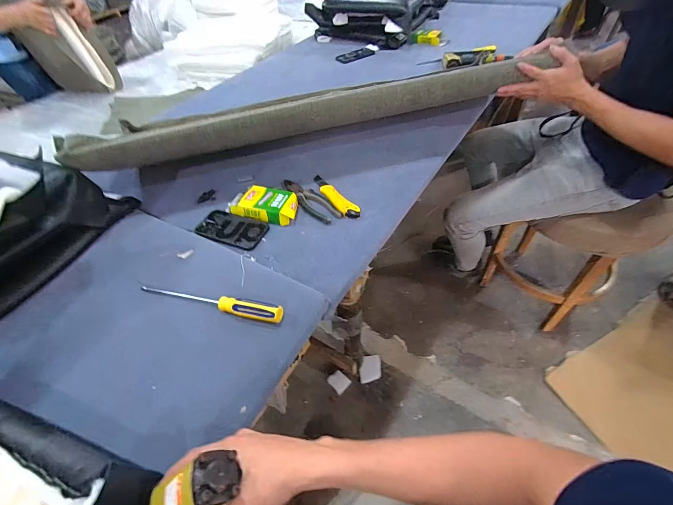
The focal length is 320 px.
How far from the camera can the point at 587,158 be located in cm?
85.5

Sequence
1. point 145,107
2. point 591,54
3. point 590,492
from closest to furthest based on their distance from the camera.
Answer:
point 590,492
point 591,54
point 145,107

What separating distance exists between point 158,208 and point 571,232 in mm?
1157

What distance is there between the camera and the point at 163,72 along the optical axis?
5.963ft

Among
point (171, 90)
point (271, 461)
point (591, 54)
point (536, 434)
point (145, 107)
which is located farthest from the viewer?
point (171, 90)

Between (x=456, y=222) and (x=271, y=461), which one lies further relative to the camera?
(x=456, y=222)

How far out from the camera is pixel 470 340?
126.4 centimetres

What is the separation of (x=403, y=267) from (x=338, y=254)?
0.800m

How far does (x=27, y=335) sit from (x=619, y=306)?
1.825 metres

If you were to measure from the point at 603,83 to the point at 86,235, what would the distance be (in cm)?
142.7

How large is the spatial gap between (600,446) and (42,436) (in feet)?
4.434

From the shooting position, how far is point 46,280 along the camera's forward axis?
2.110 feet

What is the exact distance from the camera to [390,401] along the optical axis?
114.6cm

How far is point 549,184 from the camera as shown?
861 mm

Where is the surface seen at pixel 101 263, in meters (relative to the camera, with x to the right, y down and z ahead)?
(-0.481, 0.022, 0.655)

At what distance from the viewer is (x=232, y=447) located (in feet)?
1.118

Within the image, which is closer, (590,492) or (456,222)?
(590,492)

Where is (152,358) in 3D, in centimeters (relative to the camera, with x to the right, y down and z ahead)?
(-28.8, 16.6, 50.0)

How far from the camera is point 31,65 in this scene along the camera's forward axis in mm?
1796

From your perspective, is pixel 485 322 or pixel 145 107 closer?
pixel 485 322

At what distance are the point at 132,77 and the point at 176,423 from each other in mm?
2019

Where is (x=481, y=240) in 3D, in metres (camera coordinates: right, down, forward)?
(0.508, -0.042, 1.123)

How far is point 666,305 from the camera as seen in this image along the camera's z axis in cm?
125.6
